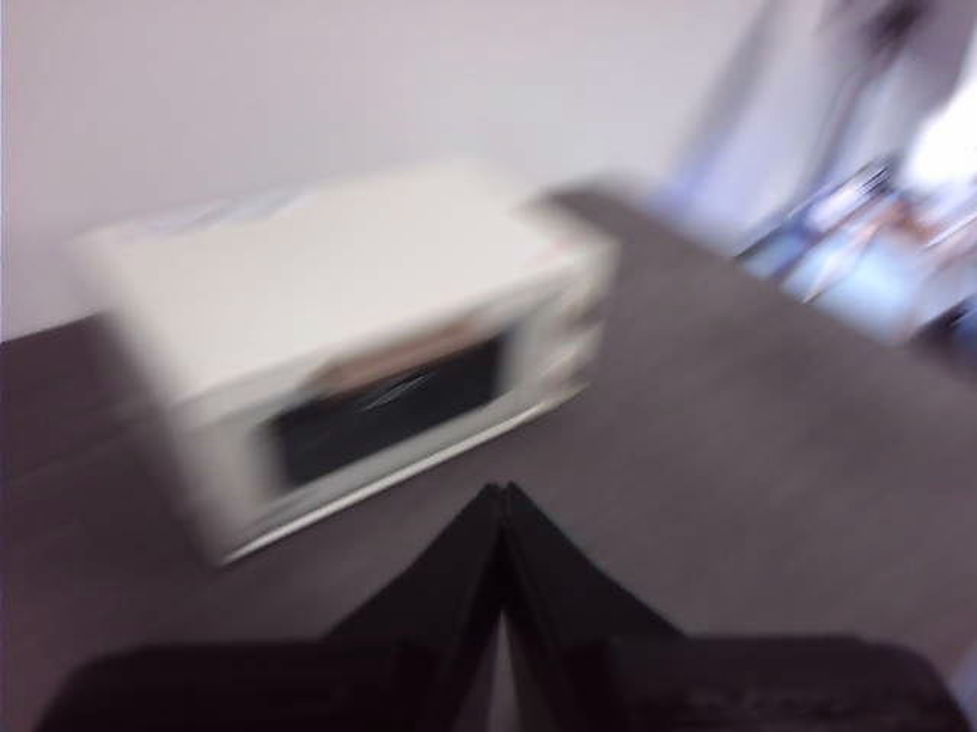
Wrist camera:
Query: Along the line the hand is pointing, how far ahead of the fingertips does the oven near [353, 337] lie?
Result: 34.7 centimetres.
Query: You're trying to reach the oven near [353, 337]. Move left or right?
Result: Left.
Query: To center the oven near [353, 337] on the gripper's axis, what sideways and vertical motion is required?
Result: Left by 10.1 centimetres, down by 7.7 centimetres.
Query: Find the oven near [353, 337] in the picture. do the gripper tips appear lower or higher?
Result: Lower.
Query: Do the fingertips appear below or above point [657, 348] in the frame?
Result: Below.
